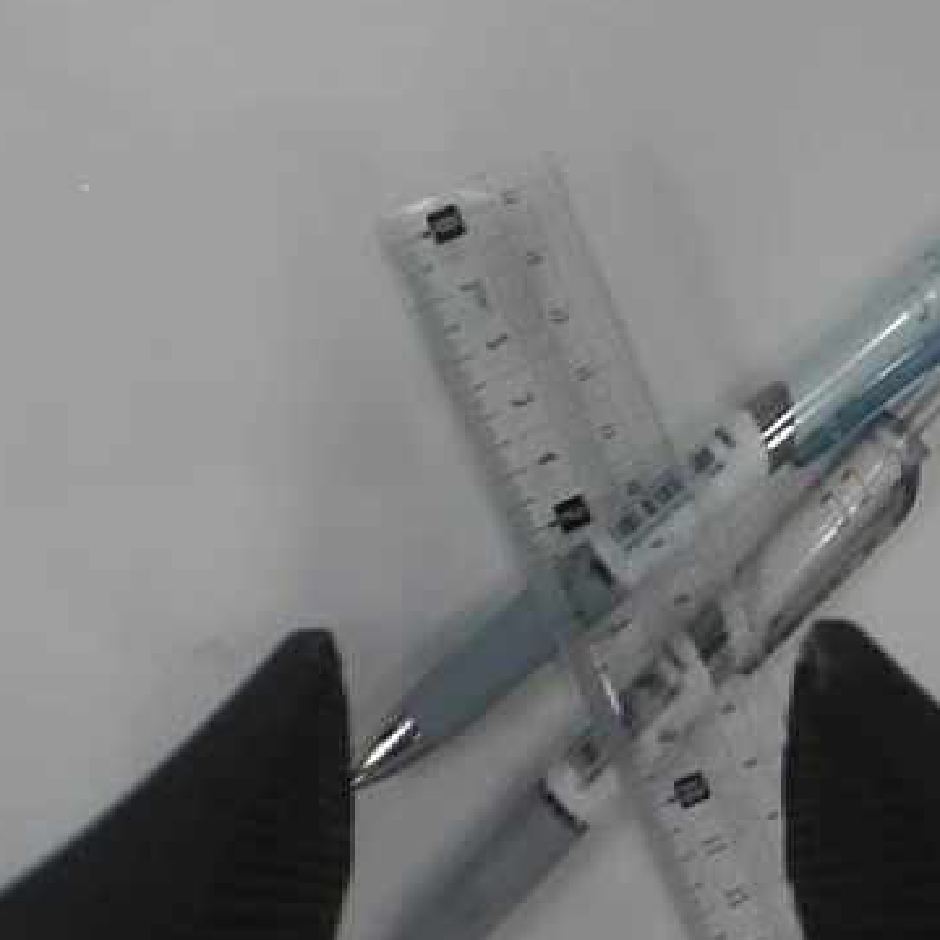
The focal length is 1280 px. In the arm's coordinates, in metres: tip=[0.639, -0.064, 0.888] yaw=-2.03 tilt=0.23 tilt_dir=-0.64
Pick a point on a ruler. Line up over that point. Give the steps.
Ruler: at (520, 325)
Going straight down, the gripper lands at: (529, 450)
Offset right in the picture ≈ -0.001 m
Offset up in the picture ≈ 0.017 m
Picture right, in the arm's axes = (cos(yaw), sin(yaw)) = (cos(-2.03), sin(-2.03)) = (-0.443, -0.896)
Picture up, in the arm's axes = (-sin(yaw), cos(yaw)) = (0.896, -0.443)
Move = offset right * picture right + offset up * picture up = -0.001 * (-0.443, -0.896) + 0.017 * (0.896, -0.443) = (0.016, -0.007) m
Target = tip + move = (0.639, -0.064) + (0.016, -0.007) = (0.655, -0.071) m
Length of the move = sqrt(0.016^2 + (-0.007)^2) = 0.017 m
Lined up to begin with (within 0.02 m)? 0.017 < 0.02, so yes
